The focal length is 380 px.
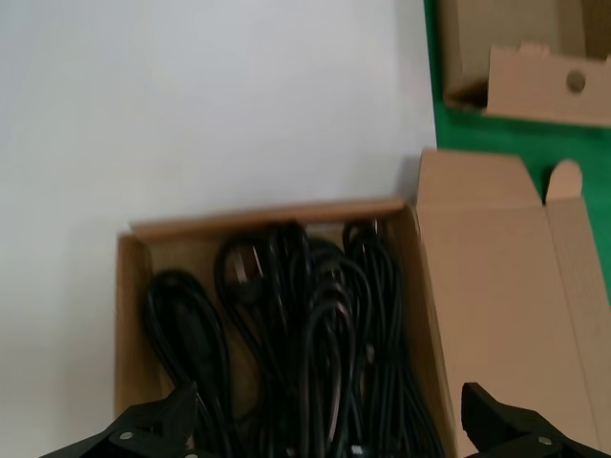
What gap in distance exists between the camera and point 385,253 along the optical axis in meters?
0.263

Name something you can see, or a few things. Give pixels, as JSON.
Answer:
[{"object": "cables", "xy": [306, 323]}]

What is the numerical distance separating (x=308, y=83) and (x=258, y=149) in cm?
7.1

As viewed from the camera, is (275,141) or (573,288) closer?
(275,141)

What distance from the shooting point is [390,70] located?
1.059 ft

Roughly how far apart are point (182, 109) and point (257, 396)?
0.210 metres

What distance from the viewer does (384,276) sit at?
264 mm

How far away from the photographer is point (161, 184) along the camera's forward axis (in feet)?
0.853

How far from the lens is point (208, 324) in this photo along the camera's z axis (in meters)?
0.235

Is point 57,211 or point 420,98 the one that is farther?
point 420,98

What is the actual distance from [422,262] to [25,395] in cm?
26.1

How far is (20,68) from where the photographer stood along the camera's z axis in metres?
0.245

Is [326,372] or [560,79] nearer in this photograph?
[326,372]

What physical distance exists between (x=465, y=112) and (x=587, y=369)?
0.850ft

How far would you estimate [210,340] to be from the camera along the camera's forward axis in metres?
0.234

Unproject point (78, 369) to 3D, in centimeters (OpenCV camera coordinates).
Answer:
(-14.4, 8.7, 23.3)

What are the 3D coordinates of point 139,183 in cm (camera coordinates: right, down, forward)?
(-11.5, -3.3, 25.6)

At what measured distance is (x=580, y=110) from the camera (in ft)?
1.002
